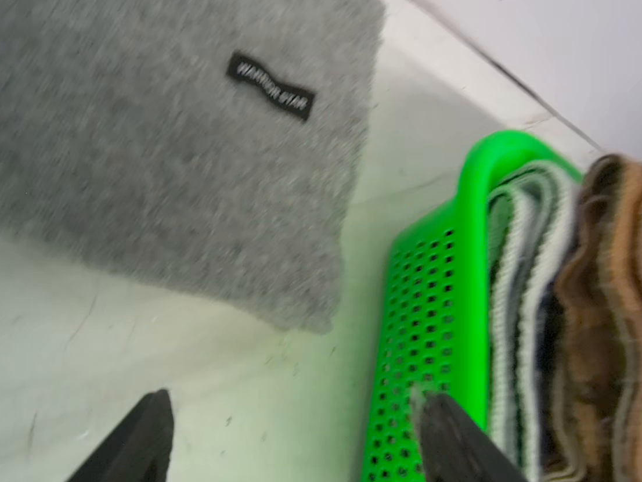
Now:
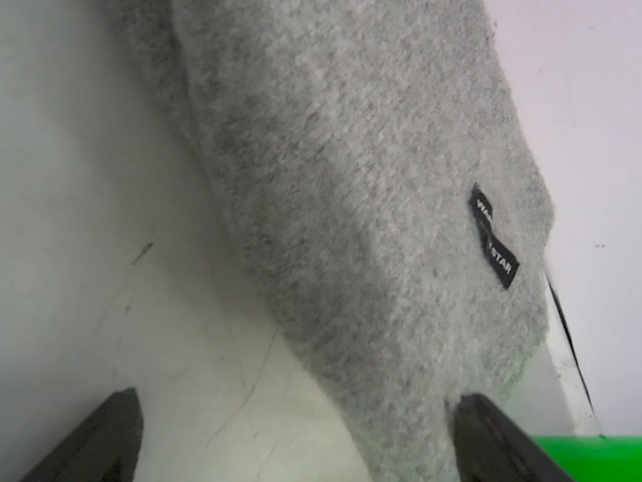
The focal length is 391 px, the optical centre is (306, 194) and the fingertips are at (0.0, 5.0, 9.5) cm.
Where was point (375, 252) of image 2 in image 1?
[104, 176]
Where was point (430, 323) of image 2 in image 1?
[195, 194]
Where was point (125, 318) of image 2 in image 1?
out of view
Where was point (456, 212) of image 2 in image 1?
[209, 91]
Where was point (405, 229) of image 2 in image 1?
[129, 142]
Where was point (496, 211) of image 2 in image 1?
[277, 59]
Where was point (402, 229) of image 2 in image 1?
[126, 144]
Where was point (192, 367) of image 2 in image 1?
[28, 310]
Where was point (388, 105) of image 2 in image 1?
[59, 65]
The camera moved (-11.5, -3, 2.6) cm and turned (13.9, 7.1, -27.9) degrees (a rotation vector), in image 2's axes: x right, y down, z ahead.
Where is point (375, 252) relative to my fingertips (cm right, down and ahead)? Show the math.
Match in image 1: (104, 176)
Lens distortion: small
With the camera's turn undone = (104, 176) rotated by (-13.9, -7.1, 27.9) degrees = (55, 159)
Disparity in x = 55 - 375 = -320 px
Pixels from centre = 55 - 306 = -251 px
Depth = (focal length * move right - pixels from centre * move ahead) / disparity = (391 * (-11.5) - (-251) * 2.6) / (-320) = (-4496.5 - (-652.6)) / (-320) = -3843.9 / (-320) = 12.0 cm
Right of the camera = (x - centre x) * depth / focal length = (375 - 306) * 12.0 / 391 = 2.1 cm
Down from the camera = (y - centre y) * depth / focal length = (252 - 194) * 12.0 / 391 = 1.8 cm
From the fingertips = (right, down, depth) - fingertips = (2.1, 1.8, 12.0) - (0.0, 5.0, 9.5) = (2.1, -3.2, 2.5) cm
Between the fingers? no
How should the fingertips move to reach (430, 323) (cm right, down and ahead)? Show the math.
Match in image 1: (195, 194)
Lens distortion: small
With the camera's turn undone = (195, 194) rotated by (-13.9, -7.1, 27.9) degrees = (131, 221)
Disparity in x = 131 - 430 = -299 px
Pixels from centre = 131 - 306 = -175 px
Depth = (focal length * move right - pixels from centre * move ahead) / disparity = (391 * (-11.5) - (-175) * 2.6) / (-299) = (-4496.5 - (-455)) / (-299) = -4041.5 / (-299) = 13.5 cm
Right of the camera ≈ 4.3 cm
Down from the camera ≈ 4.2 cm
From the fingertips = (right, down, depth) - fingertips = (4.3, 4.2, 13.5) - (0.0, 5.0, 9.5) = (4.3, -0.8, 4.0) cm
Between the fingers? no
